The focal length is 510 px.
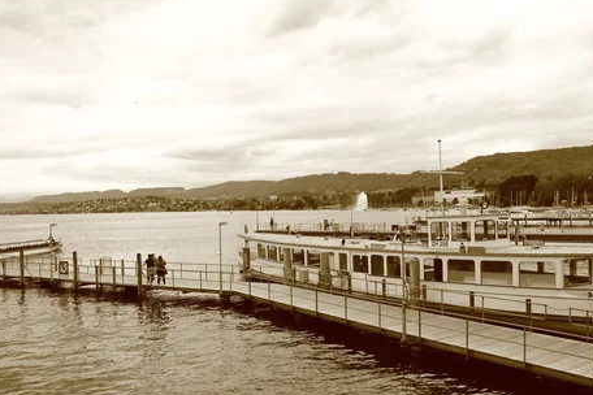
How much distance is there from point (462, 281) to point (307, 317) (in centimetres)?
818

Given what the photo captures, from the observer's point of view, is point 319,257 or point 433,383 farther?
point 319,257

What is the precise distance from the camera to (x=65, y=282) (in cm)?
3961

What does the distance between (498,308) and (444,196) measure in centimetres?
663

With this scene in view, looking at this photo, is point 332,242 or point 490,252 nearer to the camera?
point 490,252

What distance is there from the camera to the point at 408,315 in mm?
23224

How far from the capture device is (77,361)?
21084 millimetres

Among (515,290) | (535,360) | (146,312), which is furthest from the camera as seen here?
(146,312)

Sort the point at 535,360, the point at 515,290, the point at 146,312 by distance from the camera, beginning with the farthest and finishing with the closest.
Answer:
1. the point at 146,312
2. the point at 515,290
3. the point at 535,360

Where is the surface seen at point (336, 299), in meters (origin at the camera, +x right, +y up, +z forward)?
(2.04, -5.35, 26.72)

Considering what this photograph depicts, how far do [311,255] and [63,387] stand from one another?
16967 mm

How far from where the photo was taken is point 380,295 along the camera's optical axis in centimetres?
2645

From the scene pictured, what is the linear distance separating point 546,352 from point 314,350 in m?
9.08

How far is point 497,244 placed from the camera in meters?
24.7

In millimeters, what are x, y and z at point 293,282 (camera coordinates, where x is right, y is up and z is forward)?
(-230, -5299, 31507)

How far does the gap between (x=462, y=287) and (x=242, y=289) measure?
43.4 ft

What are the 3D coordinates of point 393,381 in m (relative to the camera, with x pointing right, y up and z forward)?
(3.47, -6.65, 18.59)

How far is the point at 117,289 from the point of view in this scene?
3680 centimetres

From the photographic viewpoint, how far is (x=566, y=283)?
2216 centimetres

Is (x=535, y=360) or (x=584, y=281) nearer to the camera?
(x=535, y=360)

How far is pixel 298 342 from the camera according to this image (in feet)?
77.3

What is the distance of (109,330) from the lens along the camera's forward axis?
26.1 meters

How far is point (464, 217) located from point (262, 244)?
640 inches
